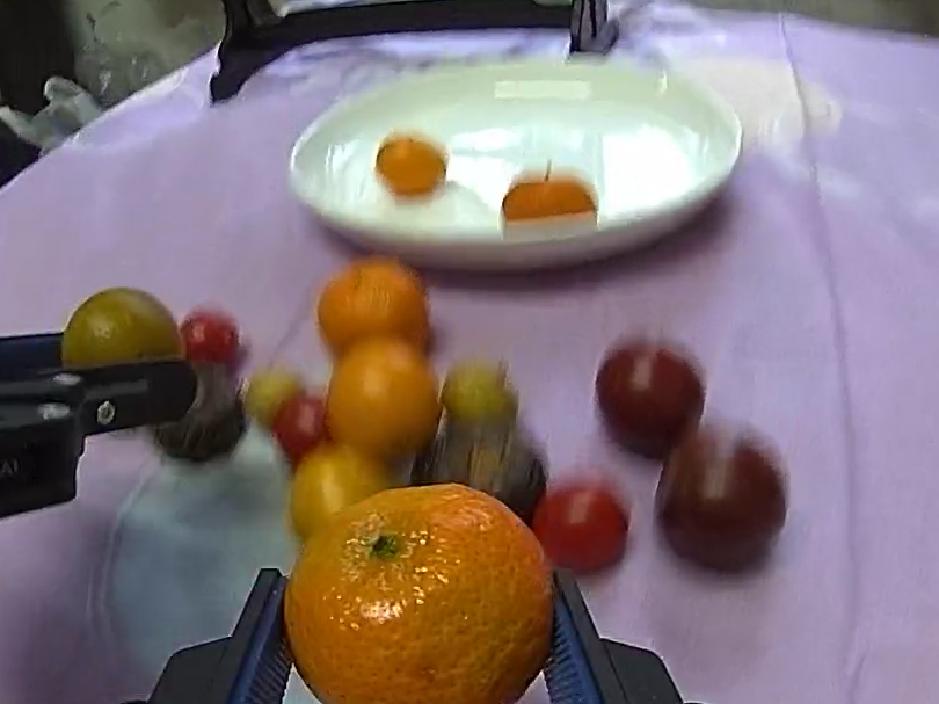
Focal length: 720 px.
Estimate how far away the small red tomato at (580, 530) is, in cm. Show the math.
Physical span: about 2.8 cm
Edges: (580, 480), (580, 573)
Apparent span = 573 - 480 = 93 px
Distance from the camera = focal length * physical span / apparent span = 720 * 2.8 / 93 = 21.7 cm
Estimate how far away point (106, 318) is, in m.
0.193
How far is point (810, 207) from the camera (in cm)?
33.0
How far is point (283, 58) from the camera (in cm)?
67.7
